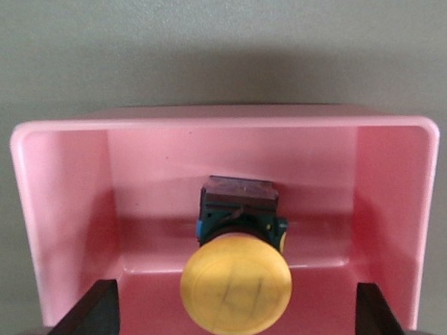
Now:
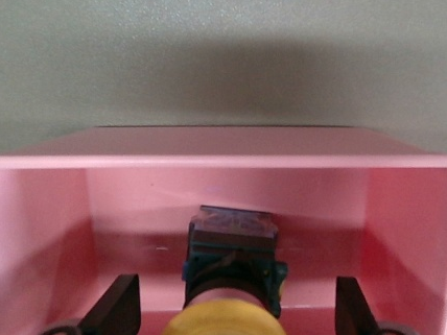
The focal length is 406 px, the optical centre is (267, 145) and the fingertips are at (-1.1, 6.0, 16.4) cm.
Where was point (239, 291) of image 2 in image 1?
[248, 234]
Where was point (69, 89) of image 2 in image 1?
[93, 73]
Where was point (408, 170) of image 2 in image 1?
[385, 130]
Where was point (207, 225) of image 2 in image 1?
[216, 190]
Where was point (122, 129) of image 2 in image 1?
[141, 108]
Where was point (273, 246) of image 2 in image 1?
[274, 206]
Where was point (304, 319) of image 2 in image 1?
[303, 277]
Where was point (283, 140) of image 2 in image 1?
[281, 111]
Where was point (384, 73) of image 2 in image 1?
[368, 57]
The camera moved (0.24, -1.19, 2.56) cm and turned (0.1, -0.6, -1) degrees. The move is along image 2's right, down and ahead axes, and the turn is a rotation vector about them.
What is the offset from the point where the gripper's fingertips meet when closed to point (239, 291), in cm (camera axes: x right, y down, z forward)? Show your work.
In image 1: (248, 234)
Lens distortion: small
Corrected for the turn = (248, 234) rotated by (-0.1, 0.6, 1) degrees = (251, 234)
Parallax in y = 234 - 291 = -57 px
Pixels from centre = 234 - 145 = 89 px
Depth = (focal length * move down - pixels from centre * move ahead) / parallax = (406 * (-1.19) - 89 * 2.56) / (-57) = (-483.14 - 227.84) / (-57) = -710.98 / (-57) = 12.5 cm
Right of the camera = (x - centre x) * depth / focal length = (239 - 267) * 12.5 / 406 = -0.9 cm
Down from the camera = (y - centre y) * depth / focal length = (291 - 145) * 12.5 / 406 = 4.5 cm
From the fingertips = (right, down, depth) - fingertips = (-0.9, 4.5, 12.5) - (-1.1, 6.0, 16.4) = (0.2, -1.5, -3.9) cm
Is that point where the fingertips would close? no
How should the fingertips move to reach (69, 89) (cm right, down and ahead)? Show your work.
In image 1: (93, 73)
Lens distortion: small
Corrected for the turn = (93, 73) rotated by (-0.1, 0.6, 1) degrees = (99, 71)
Parallax in x = 99 - 69 = 30 px
Pixels from centre = 99 - 267 = -168 px
Depth = (focal length * move right - pixels from centre * move ahead) / parallax = (406 * 0.24 - (-168) * 2.56) / 30 = (97.44 - (-430.08)) / 30 = 527.52 / 30 = 17.6 cm
Right of the camera = (x - centre x) * depth / focal length = (69 - 267) * 17.6 / 406 = -8.6 cm
Down from the camera = (y - centre y) * depth / focal length = (89 - 145) * 17.6 / 406 = -2.4 cm
From the fingertips = (right, down, depth) - fingertips = (-8.6, -2.4, 17.6) - (-1.1, 6.0, 16.4) = (-7.5, -8.4, 1.2) cm
Is that point where the fingertips would close? no
